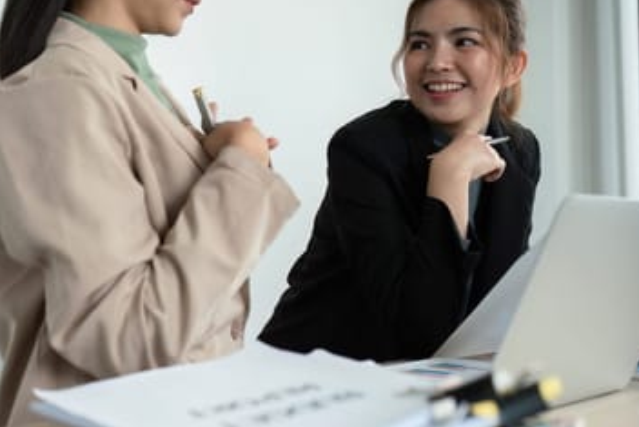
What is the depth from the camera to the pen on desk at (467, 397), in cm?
56.0
